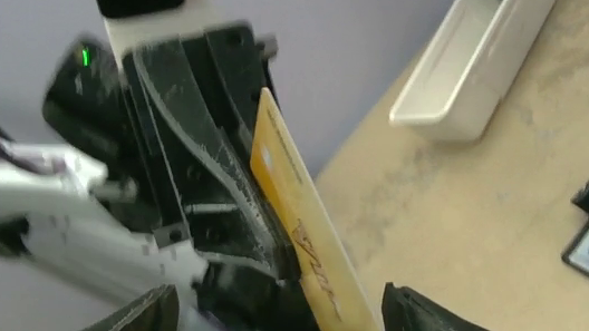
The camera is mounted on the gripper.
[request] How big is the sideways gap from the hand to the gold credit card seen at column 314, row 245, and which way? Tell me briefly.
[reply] Best guess: 10 millimetres right.
